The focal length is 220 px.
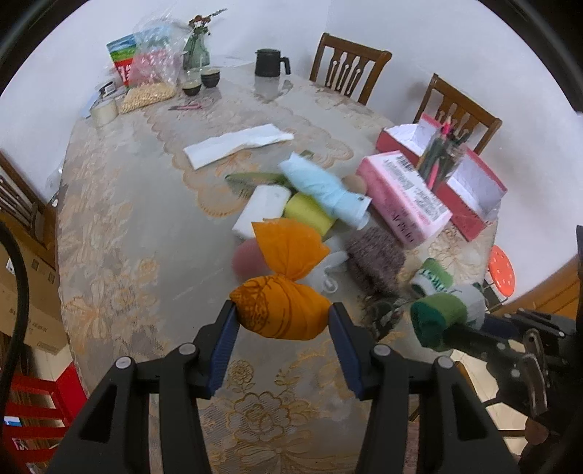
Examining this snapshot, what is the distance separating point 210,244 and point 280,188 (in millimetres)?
109

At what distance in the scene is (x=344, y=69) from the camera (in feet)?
2.788

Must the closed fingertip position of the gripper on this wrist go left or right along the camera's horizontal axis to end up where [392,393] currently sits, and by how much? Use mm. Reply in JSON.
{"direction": "right", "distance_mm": 35}

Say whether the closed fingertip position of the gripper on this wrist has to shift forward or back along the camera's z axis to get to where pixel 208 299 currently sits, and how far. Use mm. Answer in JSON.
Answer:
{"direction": "forward", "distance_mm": 92}

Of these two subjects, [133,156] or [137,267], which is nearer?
[137,267]

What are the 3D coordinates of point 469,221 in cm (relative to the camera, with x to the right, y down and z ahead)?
(32.6, -4.8, 28.3)

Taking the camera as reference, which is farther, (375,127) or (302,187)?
(375,127)

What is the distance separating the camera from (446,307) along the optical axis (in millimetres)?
117

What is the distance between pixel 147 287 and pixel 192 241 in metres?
0.079

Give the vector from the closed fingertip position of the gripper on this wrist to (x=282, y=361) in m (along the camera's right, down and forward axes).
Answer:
(0.000, 0.074, 0.066)

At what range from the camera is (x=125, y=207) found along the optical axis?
275 mm

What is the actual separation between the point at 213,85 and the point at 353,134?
460mm

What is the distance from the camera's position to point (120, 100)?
20.30 inches

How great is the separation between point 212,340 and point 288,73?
848 millimetres

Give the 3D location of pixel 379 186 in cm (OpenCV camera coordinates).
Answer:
(12.8, -8.2, 26.7)

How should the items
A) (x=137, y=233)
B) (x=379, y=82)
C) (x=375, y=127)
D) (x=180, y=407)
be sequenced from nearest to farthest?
1. (x=180, y=407)
2. (x=137, y=233)
3. (x=375, y=127)
4. (x=379, y=82)

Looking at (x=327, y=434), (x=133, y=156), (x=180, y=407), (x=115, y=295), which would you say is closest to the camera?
(x=180, y=407)

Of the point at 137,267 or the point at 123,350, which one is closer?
the point at 123,350

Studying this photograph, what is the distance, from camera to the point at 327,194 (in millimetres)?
241

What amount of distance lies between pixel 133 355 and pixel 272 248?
0.646 feet

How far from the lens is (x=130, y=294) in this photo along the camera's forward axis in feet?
0.698

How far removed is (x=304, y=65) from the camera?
111.0cm

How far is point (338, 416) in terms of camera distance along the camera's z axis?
0.169 m

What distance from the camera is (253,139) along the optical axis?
351mm

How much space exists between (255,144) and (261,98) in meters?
0.266

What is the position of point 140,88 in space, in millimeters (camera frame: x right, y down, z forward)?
(-430, -491, 443)

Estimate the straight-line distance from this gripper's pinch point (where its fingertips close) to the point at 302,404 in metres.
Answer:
0.124
